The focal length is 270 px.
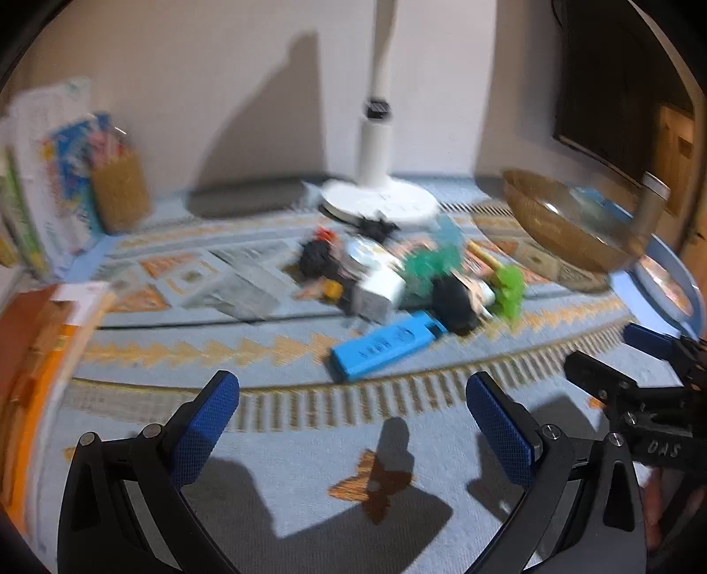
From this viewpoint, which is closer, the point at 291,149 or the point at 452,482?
the point at 452,482

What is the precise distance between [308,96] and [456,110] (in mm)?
245

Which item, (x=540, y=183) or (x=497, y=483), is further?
(x=540, y=183)

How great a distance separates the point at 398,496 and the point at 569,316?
24.1 cm

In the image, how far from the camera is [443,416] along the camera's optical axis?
14.7 cm

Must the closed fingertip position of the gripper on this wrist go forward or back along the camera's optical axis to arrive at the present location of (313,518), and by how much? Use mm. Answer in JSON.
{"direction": "back", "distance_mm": 30}

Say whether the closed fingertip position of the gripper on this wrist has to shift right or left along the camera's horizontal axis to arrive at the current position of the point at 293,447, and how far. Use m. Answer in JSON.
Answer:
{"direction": "left", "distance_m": 0.031}

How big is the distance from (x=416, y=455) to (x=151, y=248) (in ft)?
1.163

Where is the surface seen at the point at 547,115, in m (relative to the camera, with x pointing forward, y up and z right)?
(0.348, 0.365, 0.400)

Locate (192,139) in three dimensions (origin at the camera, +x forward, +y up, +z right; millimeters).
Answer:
(333, 253, -256)

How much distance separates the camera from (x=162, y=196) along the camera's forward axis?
1.250 feet

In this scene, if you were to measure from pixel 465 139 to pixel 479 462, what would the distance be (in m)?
0.480

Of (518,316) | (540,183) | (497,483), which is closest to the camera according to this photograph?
(497,483)

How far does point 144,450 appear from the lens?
52 millimetres

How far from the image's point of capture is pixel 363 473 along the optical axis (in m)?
0.121

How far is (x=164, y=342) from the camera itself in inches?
6.85

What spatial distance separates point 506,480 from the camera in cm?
11.1

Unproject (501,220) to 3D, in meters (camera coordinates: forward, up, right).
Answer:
(0.365, 0.115, 0.235)

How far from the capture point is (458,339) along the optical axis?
7.59 inches

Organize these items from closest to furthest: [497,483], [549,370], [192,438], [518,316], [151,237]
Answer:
1. [192,438]
2. [497,483]
3. [549,370]
4. [518,316]
5. [151,237]

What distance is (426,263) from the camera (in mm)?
202

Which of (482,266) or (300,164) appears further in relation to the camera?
(300,164)

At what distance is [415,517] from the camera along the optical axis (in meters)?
0.101

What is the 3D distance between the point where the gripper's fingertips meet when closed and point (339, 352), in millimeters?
37

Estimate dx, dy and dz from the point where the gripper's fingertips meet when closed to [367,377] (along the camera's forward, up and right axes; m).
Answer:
(0.037, -0.017, 0.011)

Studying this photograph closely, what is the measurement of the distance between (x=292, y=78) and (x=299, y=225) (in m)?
0.242

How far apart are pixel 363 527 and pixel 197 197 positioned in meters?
0.474
